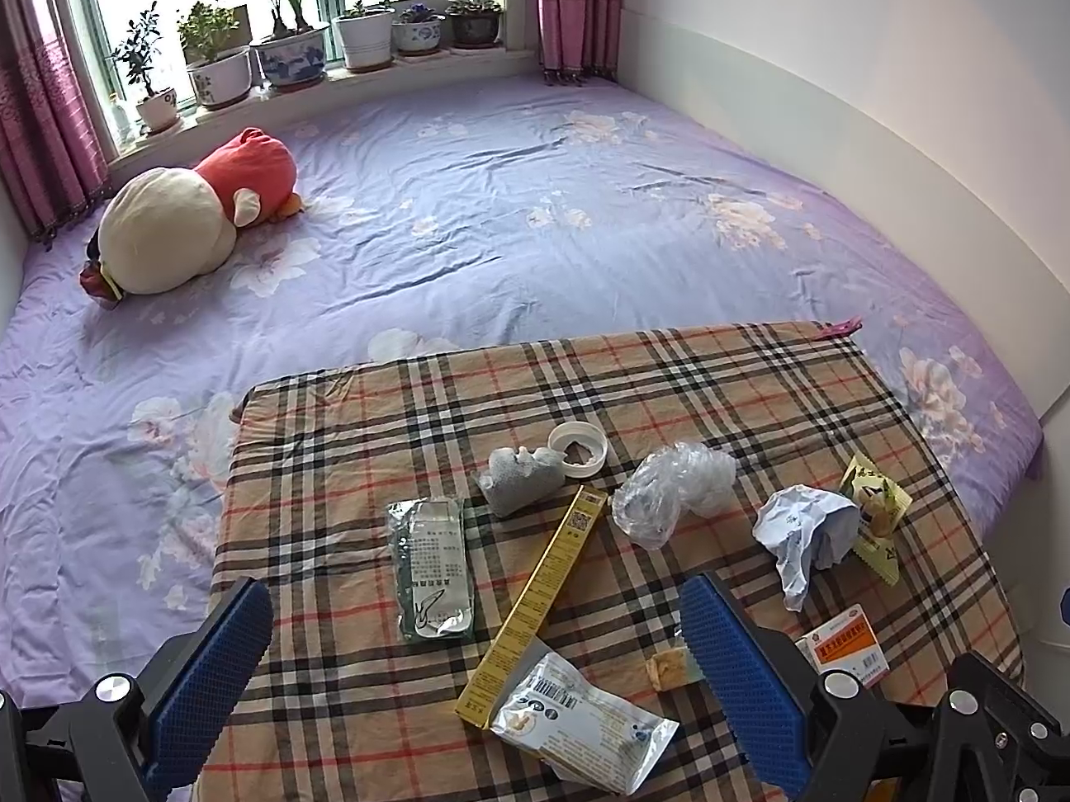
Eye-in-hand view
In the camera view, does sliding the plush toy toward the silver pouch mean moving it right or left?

right

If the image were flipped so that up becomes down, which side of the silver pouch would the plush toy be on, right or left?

left

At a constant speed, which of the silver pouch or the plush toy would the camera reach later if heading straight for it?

the plush toy

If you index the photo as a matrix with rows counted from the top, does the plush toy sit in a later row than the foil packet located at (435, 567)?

no

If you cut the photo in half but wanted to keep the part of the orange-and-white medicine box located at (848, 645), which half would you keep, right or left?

right

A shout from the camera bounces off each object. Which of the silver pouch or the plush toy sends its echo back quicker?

the silver pouch

